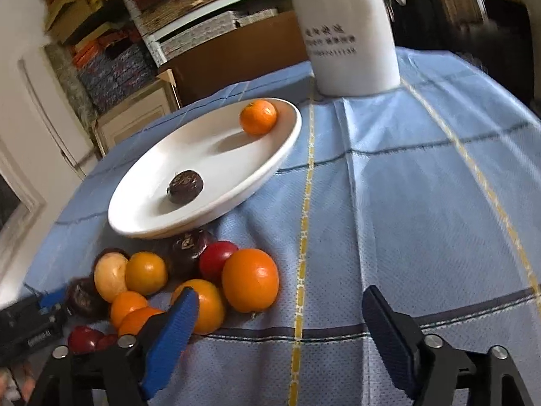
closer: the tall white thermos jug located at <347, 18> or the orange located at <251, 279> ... the orange
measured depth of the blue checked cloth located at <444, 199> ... 16.6 centimetres
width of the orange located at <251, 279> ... 3.5 centimetres
